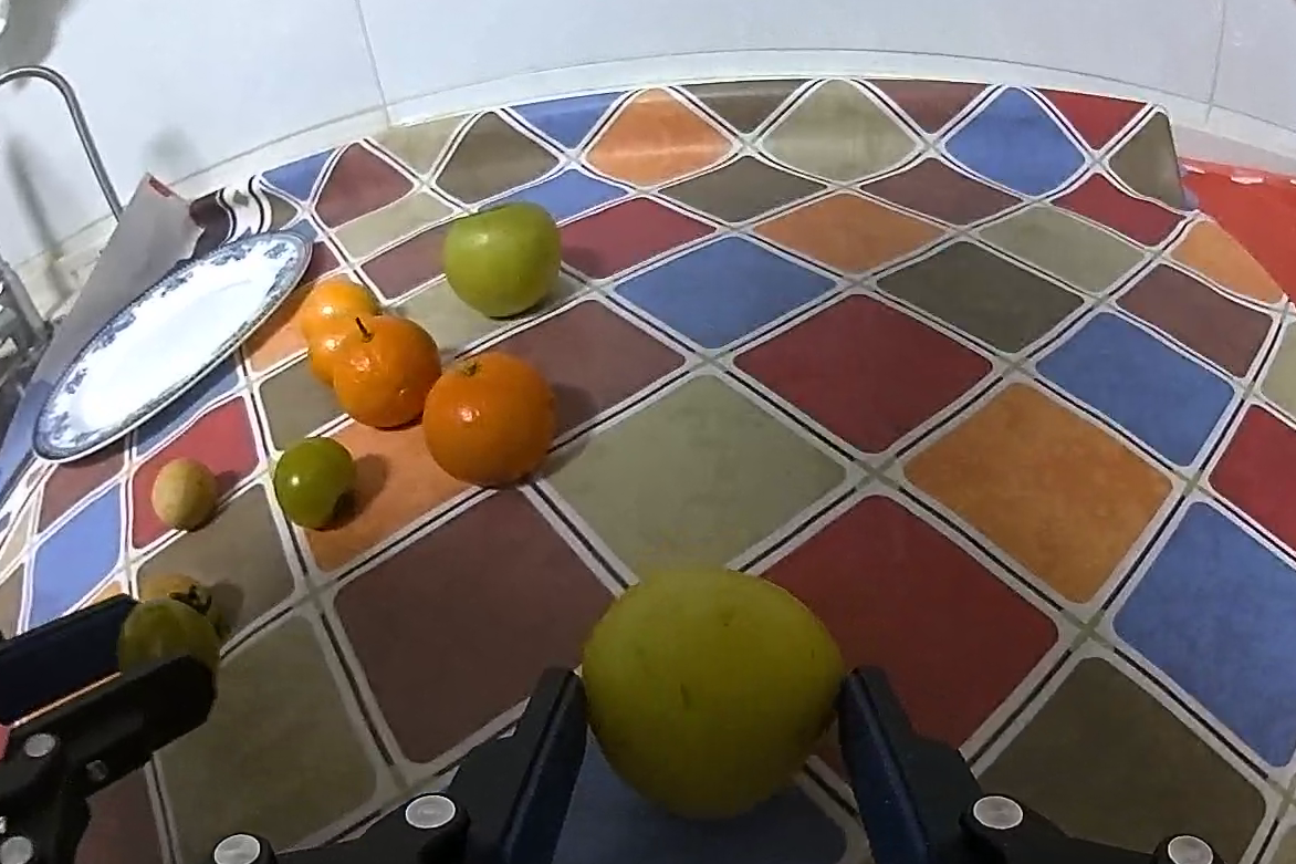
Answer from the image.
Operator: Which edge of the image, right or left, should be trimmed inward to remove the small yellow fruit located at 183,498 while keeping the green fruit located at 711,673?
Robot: left
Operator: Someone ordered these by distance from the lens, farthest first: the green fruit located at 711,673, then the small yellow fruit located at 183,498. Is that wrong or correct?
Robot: wrong
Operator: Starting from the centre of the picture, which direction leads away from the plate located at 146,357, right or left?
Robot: right
